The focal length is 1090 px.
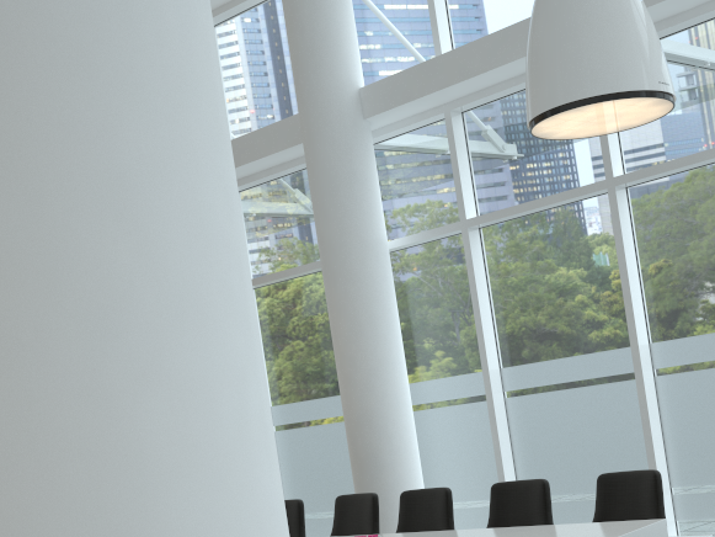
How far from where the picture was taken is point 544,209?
383 inches

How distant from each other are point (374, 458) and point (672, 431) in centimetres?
274

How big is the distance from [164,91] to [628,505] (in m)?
5.32

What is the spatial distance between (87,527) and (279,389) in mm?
10362

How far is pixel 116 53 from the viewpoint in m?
1.89

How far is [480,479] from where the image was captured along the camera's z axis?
1021 centimetres

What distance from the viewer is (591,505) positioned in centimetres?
936

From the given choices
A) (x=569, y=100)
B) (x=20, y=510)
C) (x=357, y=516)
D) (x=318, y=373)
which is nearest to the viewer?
(x=20, y=510)

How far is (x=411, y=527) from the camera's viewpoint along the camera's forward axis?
768 centimetres

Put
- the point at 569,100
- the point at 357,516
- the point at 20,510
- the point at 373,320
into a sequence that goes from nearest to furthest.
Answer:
the point at 20,510 → the point at 569,100 → the point at 357,516 → the point at 373,320

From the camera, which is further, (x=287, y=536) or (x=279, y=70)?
(x=279, y=70)

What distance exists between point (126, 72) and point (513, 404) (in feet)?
27.6

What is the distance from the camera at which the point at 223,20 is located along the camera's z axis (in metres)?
12.6

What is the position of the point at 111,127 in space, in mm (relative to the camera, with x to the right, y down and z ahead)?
(-399, -225, 1858)

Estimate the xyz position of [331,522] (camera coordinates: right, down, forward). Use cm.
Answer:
(-29, 272, 1153)

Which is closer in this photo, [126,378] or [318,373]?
[126,378]

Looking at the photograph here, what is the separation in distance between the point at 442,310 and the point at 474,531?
407 cm

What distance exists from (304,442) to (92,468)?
33.4ft

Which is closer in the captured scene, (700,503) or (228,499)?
(228,499)

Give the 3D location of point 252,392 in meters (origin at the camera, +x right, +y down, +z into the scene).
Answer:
(-0.19, 0.22, 1.98)

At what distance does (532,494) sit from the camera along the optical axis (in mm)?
7058

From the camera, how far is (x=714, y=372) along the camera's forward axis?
854 centimetres

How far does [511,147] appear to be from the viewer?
9.99 meters
